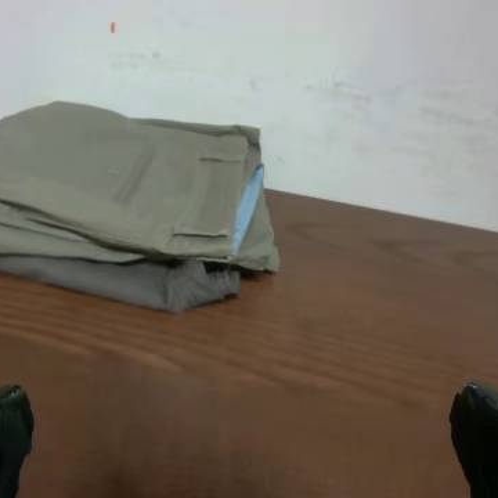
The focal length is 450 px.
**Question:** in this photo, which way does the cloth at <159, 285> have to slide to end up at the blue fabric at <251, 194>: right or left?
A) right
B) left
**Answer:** A

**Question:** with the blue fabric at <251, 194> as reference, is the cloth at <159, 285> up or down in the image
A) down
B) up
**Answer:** A

